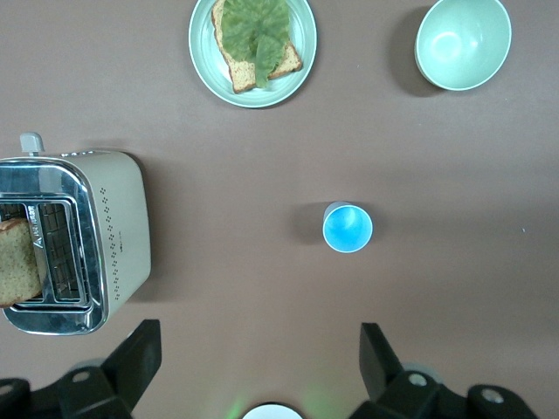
- Which side of the gripper, from the camera's view, would a correct description put the light-blue cup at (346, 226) on, left or right?
- Right.
- To move the view from the toaster over to the light-blue cup, should the frame pan right or left?
- Right.
- If the two vertical halves of the frame changed places, would the toaster be found to the left of the centre line?
- No.
